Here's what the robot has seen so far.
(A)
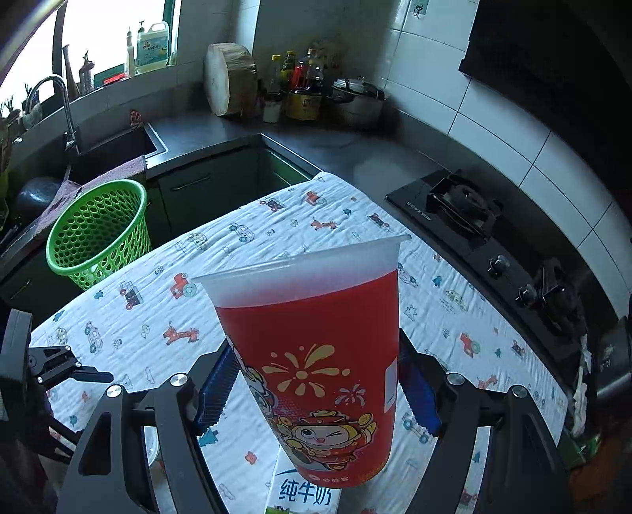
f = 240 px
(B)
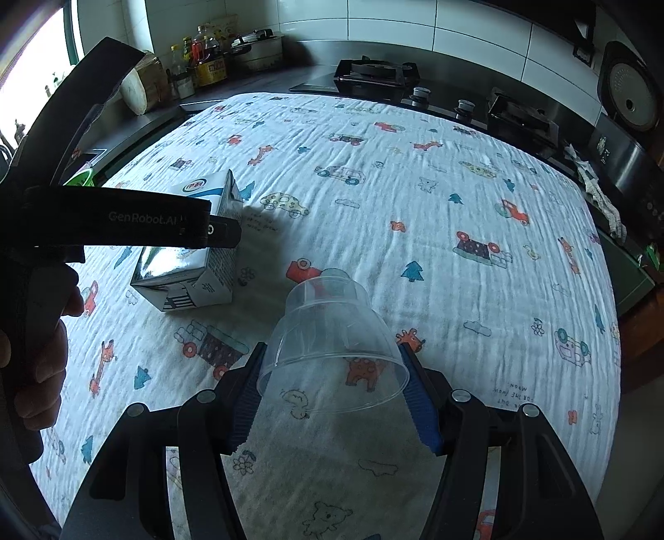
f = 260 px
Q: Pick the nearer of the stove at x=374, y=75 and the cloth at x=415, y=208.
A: cloth
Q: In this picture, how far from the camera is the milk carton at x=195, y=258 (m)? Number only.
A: 0.135
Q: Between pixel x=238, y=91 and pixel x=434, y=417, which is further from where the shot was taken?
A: pixel x=238, y=91
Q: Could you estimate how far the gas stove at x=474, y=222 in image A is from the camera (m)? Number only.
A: 0.542
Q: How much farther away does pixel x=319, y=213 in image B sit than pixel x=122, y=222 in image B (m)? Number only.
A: 0.144
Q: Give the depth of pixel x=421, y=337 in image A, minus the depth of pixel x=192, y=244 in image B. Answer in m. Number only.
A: 0.216
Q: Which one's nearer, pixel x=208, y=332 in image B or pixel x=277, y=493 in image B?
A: pixel x=277, y=493 in image B
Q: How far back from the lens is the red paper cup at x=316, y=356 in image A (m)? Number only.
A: 0.067
